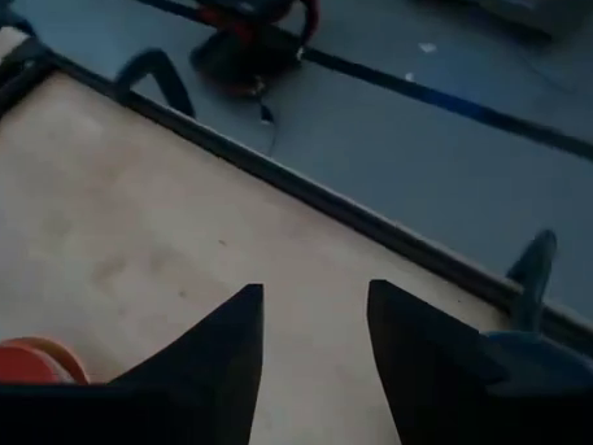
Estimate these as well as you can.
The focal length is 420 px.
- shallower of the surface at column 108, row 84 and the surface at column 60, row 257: The surface at column 60, row 257.
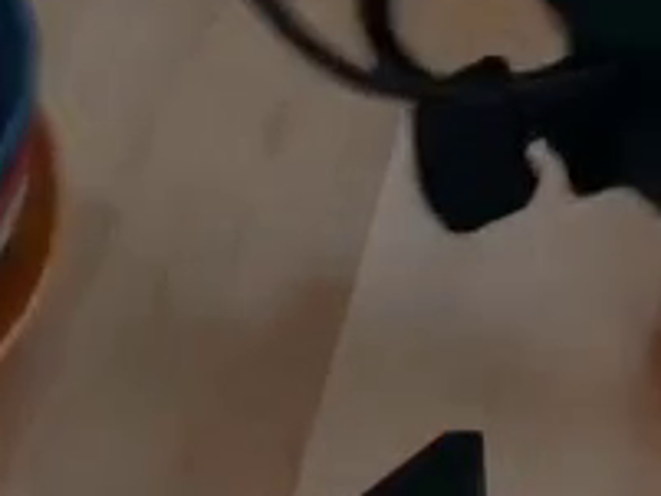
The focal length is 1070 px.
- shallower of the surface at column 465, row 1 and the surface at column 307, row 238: The surface at column 307, row 238.
